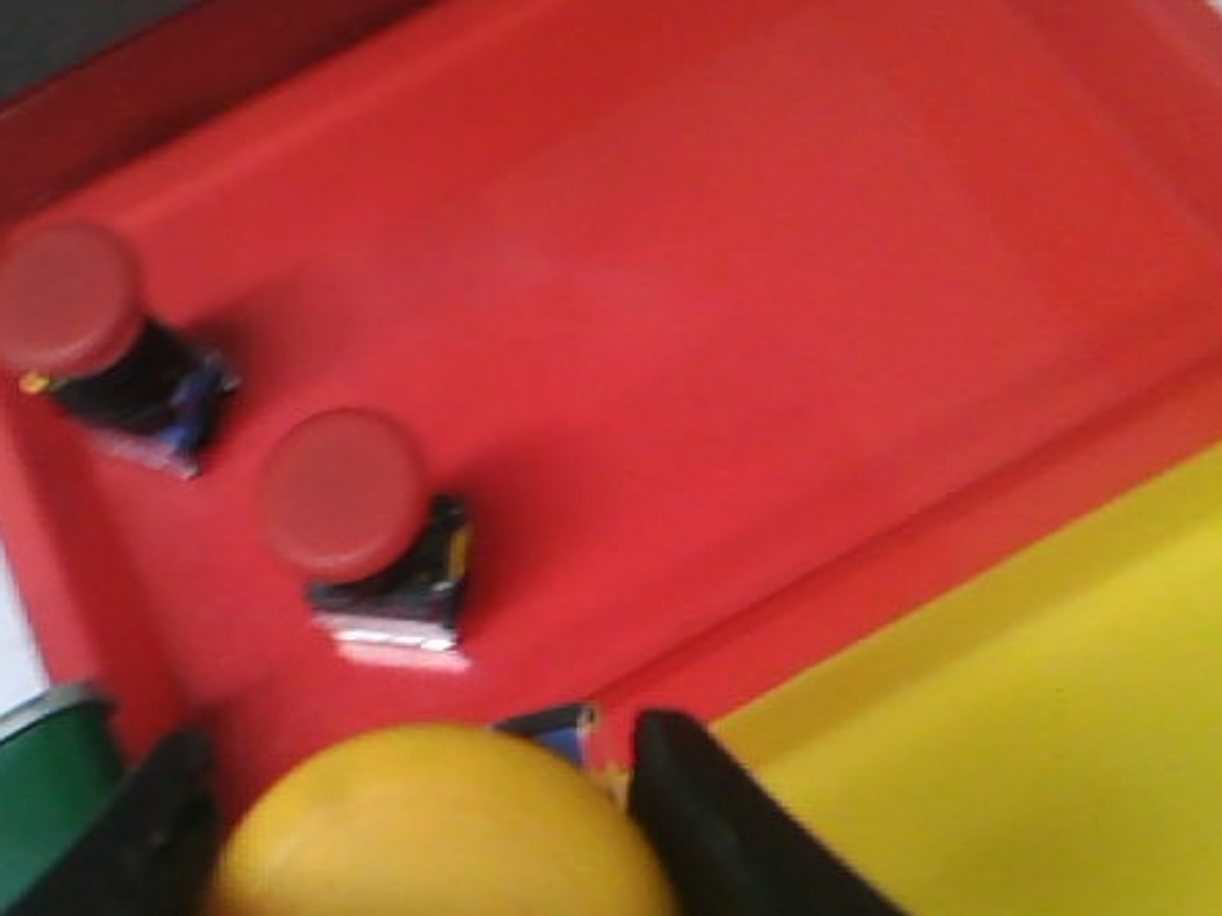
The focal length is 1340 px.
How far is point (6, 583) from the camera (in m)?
0.37
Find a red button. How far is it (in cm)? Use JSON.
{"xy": [345, 479], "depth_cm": 28.2}
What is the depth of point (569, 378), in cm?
36.4
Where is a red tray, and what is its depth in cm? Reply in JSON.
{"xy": [818, 225], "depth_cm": 36.9}
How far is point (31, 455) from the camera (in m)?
0.36
